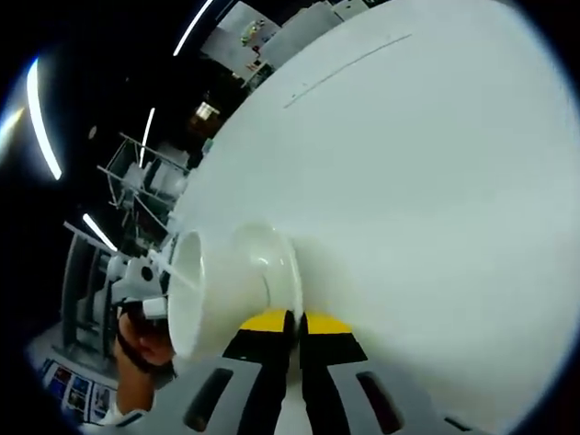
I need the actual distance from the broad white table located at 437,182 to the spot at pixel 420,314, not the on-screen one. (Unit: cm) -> 8.3
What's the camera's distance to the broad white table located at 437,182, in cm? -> 9.8
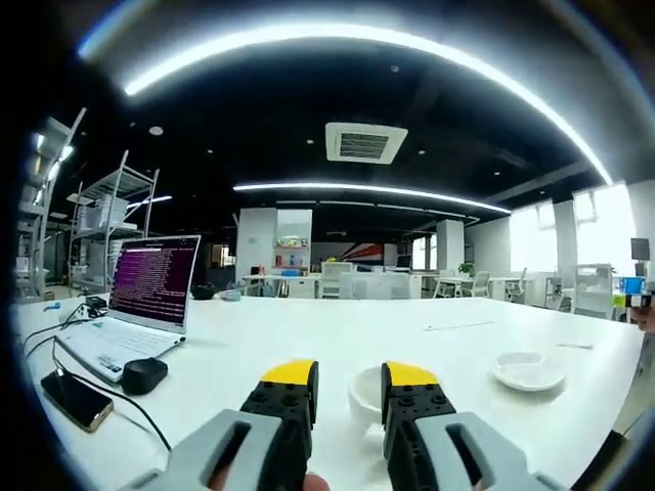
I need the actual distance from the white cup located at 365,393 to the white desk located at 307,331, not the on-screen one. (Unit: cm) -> 37.1
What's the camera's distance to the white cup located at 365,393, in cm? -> 21.5
